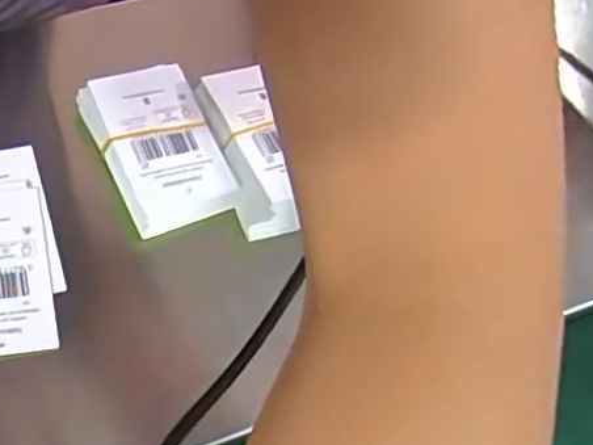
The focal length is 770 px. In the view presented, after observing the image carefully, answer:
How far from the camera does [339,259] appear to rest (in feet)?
0.59

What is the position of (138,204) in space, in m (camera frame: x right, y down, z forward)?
(-0.072, -0.008, 0.346)

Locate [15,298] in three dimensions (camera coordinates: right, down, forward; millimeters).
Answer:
(-121, 33, 317)

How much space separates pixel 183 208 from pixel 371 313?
0.627ft

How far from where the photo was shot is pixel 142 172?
0.35 m

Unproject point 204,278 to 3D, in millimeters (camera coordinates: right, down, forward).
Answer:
(-66, 40, 549)

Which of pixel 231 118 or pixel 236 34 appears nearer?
pixel 231 118

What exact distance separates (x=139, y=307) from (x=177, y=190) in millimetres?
248

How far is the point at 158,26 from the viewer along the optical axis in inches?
44.91

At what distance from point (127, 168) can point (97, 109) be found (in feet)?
0.12

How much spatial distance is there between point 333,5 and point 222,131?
20.2cm

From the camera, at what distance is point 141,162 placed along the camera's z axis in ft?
1.15

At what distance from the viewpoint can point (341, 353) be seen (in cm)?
17.7

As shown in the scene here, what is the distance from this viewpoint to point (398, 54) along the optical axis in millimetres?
166

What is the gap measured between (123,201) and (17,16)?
128 mm

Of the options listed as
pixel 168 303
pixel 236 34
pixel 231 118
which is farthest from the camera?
pixel 236 34

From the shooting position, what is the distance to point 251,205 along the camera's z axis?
0.36 meters

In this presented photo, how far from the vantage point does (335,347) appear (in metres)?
0.18

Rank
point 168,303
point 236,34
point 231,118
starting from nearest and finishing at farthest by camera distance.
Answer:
point 231,118
point 168,303
point 236,34

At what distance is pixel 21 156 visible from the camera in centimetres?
35.2

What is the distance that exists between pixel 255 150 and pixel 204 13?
2.677ft
